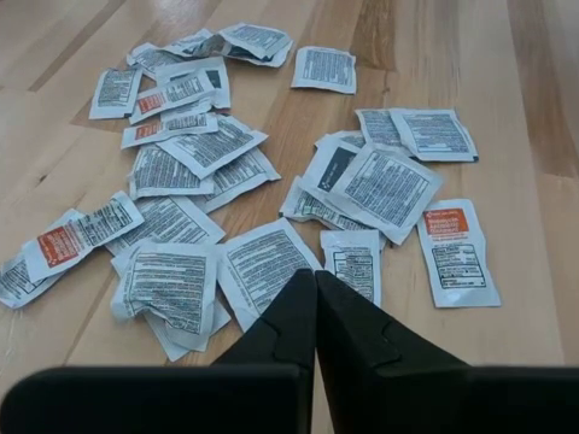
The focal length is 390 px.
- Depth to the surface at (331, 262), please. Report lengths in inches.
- The distance between the lens and the surface at (331, 262) is 8.0 in.
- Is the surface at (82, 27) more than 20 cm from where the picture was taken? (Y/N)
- Y
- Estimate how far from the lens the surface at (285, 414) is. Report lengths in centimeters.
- The surface at (285, 414) sits 3.6 cm from the camera.
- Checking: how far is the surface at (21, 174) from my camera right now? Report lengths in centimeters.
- The surface at (21, 174) lies at roughly 23.7 cm from the camera.
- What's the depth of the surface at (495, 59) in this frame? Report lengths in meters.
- The surface at (495, 59) has a depth from the camera of 0.318 m.
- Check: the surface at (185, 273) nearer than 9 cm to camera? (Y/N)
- N
